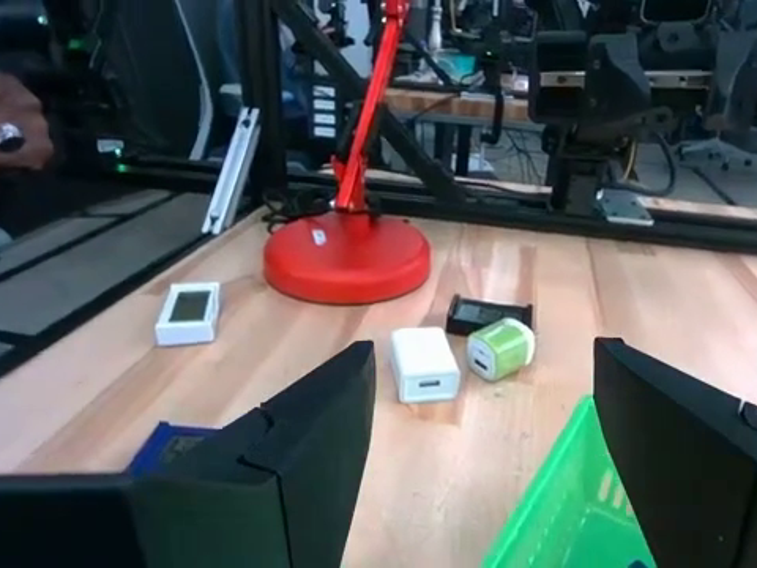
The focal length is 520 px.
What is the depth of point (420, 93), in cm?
157.2
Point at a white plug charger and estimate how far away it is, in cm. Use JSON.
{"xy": [426, 371], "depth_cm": 30.3}
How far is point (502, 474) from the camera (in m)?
0.266
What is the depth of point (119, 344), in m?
0.343
